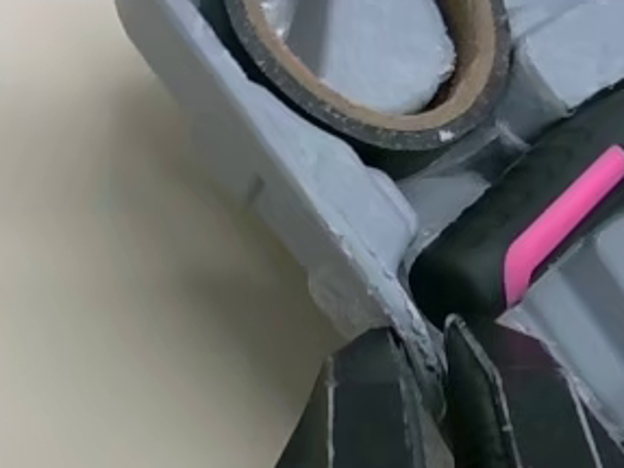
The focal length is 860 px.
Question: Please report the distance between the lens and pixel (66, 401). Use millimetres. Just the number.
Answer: 120

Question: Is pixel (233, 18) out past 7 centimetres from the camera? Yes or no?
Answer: Yes.

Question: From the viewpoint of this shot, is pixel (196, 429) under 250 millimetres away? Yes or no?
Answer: Yes.

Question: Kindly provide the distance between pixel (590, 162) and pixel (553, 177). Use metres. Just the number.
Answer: 0.007

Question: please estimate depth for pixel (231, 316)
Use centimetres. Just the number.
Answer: 12.9

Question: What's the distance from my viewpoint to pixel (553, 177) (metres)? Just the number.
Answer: 0.111

